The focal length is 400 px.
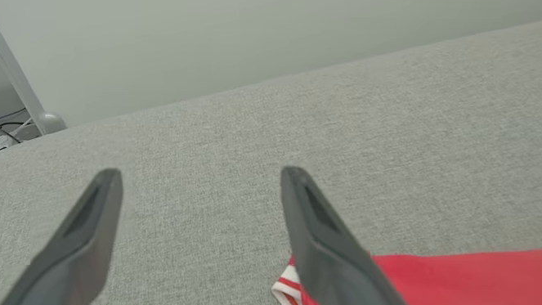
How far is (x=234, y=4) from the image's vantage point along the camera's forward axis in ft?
1.710

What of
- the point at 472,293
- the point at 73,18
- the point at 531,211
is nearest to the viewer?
the point at 472,293

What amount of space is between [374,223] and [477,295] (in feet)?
0.203

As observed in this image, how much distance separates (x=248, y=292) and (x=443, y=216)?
0.392ft

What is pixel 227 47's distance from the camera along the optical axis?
56.2 cm

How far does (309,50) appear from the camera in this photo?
58.1 centimetres

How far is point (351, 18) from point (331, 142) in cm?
30.8

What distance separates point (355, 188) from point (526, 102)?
0.482ft

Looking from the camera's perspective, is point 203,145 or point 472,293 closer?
point 472,293

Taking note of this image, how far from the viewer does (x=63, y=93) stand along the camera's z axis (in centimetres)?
57.6

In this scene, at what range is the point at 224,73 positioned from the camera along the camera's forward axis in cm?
58.9

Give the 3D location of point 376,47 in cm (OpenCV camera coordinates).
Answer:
(14.3, -14.6, 59.4)

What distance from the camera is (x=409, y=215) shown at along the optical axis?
0.825 feet

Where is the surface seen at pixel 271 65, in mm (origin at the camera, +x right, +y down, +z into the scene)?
(0, -125, 592)

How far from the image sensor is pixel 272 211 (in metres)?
0.262

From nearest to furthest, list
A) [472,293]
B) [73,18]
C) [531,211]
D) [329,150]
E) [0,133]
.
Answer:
[472,293] → [531,211] → [329,150] → [73,18] → [0,133]

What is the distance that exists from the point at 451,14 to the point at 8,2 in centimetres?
59.0

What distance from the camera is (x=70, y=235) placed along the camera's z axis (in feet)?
0.253

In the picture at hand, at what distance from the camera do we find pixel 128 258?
9.56 inches

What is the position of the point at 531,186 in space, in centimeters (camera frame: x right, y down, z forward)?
(14.8, 1.9, 26.0)

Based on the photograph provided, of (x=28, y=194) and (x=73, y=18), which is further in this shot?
(x=73, y=18)

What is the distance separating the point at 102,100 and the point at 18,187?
308 mm
